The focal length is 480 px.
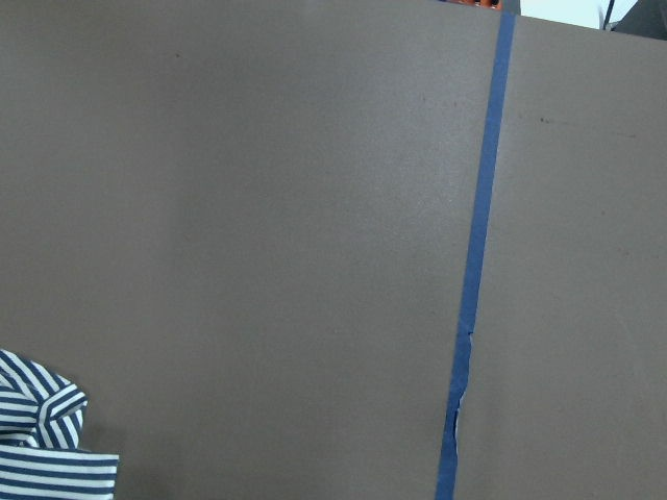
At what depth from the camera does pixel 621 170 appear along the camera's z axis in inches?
12.33

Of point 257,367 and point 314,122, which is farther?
point 314,122

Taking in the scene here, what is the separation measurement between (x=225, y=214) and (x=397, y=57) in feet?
0.517

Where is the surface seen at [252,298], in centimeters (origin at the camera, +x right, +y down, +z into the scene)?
(-4.9, 3.0, 28.7)

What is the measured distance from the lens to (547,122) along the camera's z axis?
320 mm

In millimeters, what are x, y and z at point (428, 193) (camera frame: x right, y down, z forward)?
(60, -35, 305)

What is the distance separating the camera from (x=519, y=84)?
0.326 m

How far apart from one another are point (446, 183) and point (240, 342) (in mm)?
161

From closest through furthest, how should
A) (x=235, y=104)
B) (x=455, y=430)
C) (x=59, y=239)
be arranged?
1. (x=455, y=430)
2. (x=59, y=239)
3. (x=235, y=104)

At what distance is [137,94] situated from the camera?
1.038 ft

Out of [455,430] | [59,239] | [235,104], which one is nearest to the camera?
[455,430]

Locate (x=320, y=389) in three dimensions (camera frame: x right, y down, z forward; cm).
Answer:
(-0.8, 8.0, 27.5)

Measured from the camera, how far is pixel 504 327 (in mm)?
287

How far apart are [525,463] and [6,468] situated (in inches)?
10.90

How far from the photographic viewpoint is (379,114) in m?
0.318

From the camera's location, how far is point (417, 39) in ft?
1.089

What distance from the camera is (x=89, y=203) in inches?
11.73

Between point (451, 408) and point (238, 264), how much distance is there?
0.151 meters

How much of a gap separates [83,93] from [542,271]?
12.39 inches

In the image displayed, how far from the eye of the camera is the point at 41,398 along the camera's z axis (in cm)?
26.4

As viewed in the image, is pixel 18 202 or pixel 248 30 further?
pixel 248 30

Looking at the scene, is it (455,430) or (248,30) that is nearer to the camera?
(455,430)

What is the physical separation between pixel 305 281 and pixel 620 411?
19.7cm
